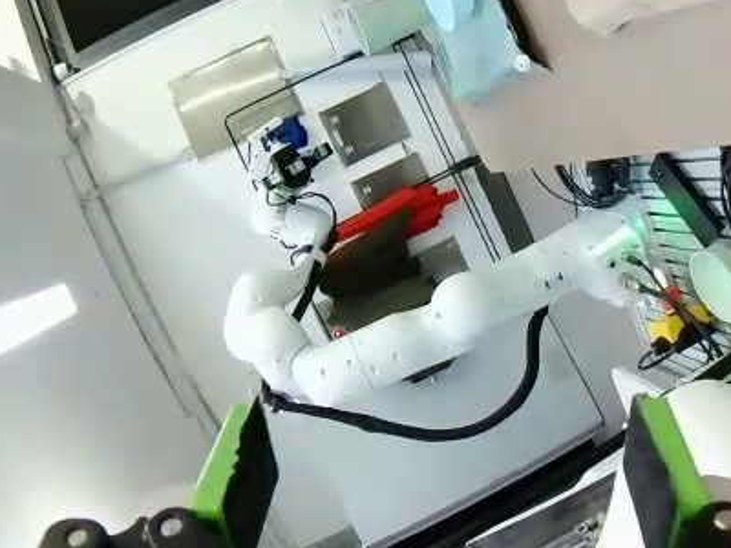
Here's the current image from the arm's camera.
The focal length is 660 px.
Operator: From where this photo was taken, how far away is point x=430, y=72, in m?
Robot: Looks like 4.462 m.
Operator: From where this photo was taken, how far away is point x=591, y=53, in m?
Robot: Looks like 0.685 m.
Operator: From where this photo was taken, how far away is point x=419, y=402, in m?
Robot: Looks like 4.683 m.
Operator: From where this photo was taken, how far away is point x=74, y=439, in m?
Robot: Looks like 3.130 m.
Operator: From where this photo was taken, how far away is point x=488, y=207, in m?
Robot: Looks like 4.576 m.
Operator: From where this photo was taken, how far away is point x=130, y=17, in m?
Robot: Looks like 4.387 m.
